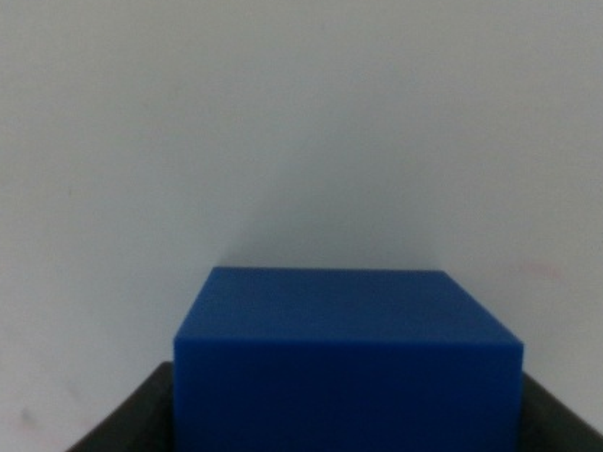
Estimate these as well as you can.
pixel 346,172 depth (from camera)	15.4 centimeters
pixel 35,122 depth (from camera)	15.4 centimeters
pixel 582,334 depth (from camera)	16.1 centimeters
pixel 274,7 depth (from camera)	15.0 centimeters
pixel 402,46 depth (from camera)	15.1 centimeters
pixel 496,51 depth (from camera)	15.1 centimeters
